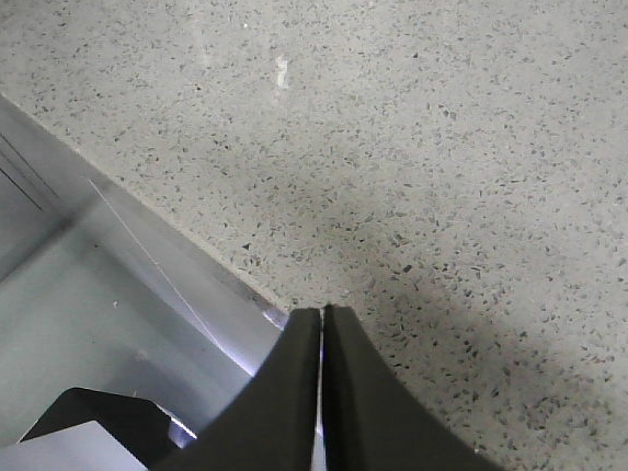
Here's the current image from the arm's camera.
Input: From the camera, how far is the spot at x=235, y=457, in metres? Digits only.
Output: 0.064
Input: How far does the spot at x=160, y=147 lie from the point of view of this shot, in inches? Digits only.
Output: 9.7
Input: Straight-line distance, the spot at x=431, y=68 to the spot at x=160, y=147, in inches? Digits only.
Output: 5.3
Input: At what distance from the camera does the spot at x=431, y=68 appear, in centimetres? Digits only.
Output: 26.2
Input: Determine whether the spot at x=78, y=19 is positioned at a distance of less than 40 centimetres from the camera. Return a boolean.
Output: True
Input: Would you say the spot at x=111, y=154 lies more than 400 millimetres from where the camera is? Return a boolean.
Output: False
